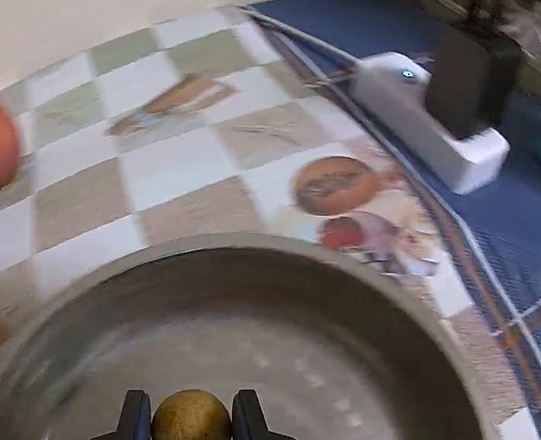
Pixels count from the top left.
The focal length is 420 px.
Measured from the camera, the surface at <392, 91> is 264 millimetres away.
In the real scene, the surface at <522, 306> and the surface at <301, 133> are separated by 165 millimetres, point to point.
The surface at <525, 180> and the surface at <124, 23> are 381 millimetres apart.
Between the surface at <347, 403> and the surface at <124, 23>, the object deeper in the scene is the surface at <124, 23>.
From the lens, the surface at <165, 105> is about 309 millimetres away.
